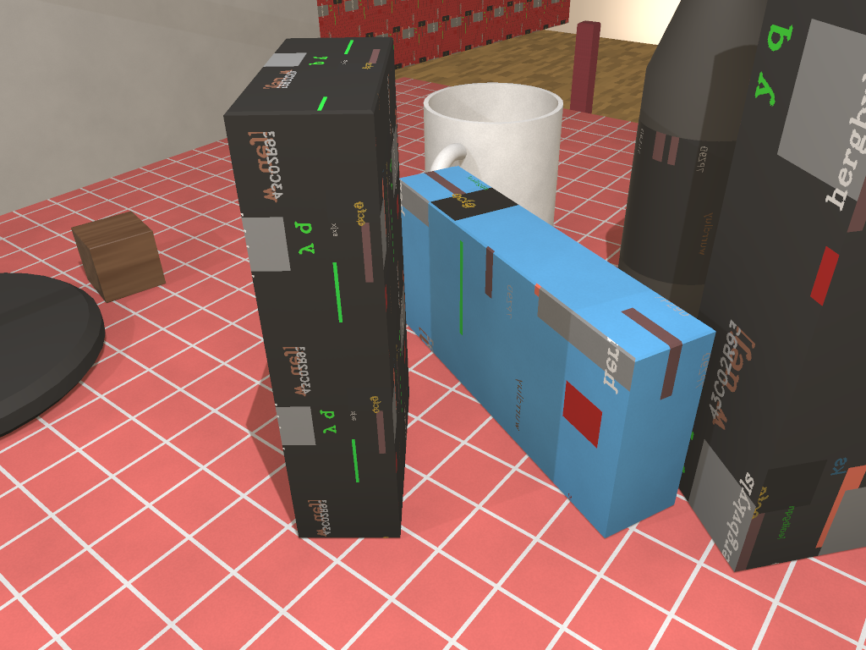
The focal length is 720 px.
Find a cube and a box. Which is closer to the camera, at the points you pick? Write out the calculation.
Cube: pixel (119, 256), depth ~ 43.1 cm
Box: pixel (555, 345), depth ~ 27.7 cm
Compare the depths: 27.7 < 43.1
Answer: box
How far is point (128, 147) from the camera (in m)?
0.772
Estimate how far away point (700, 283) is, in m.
0.367
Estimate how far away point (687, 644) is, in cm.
24.6
